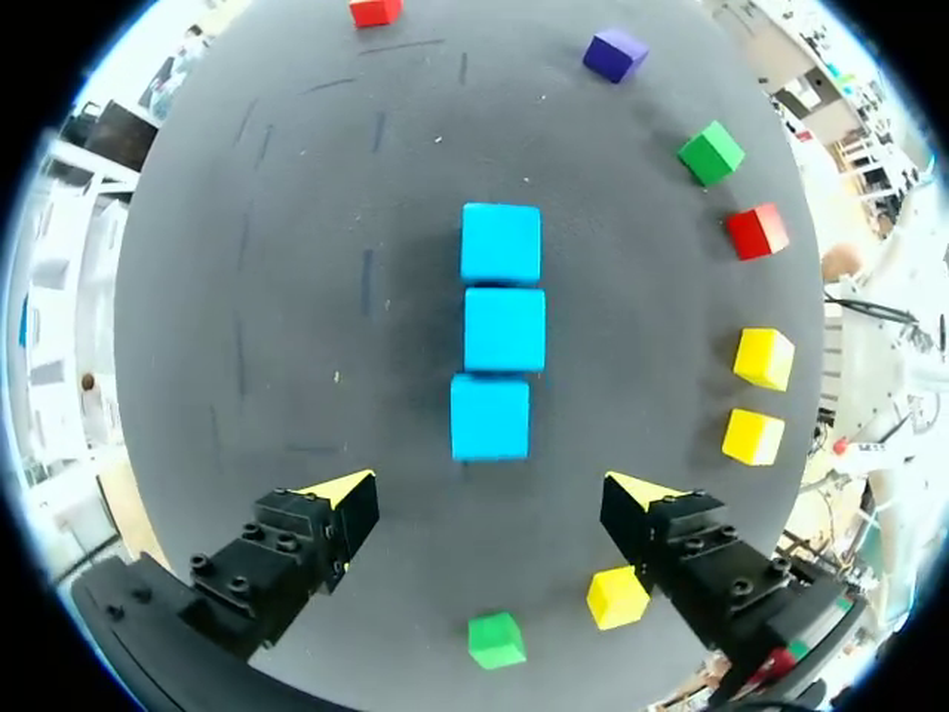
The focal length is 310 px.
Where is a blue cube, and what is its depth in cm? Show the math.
Position in the image: (498, 233)
Endpoints: (461, 244), (540, 244)
Size in the image = 540 − 461 = 79 px
Actual size ≈ 3.0 cm
Distance from the camera = focal length × actual size / size in the image = 310 × 3.0 / 79 = 11.8 cm
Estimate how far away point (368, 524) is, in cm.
9.3
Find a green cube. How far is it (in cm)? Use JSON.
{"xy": [713, 156], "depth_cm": 11.8}
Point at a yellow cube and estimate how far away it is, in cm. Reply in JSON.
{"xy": [752, 436], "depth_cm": 13.6}
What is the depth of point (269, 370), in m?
0.140
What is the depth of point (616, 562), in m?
0.163
